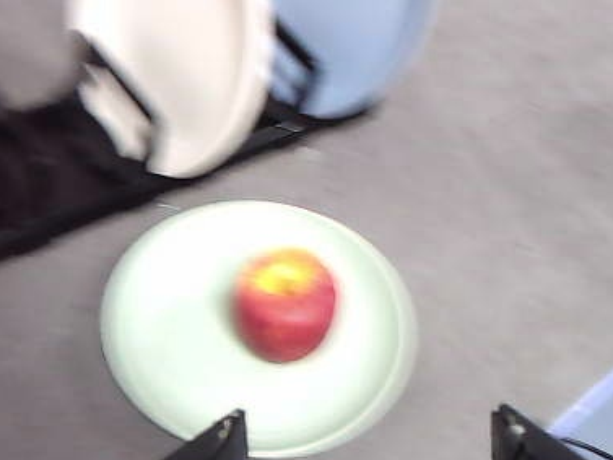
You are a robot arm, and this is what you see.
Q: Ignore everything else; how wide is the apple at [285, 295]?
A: 66 mm
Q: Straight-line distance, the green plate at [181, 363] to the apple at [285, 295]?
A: 84 mm
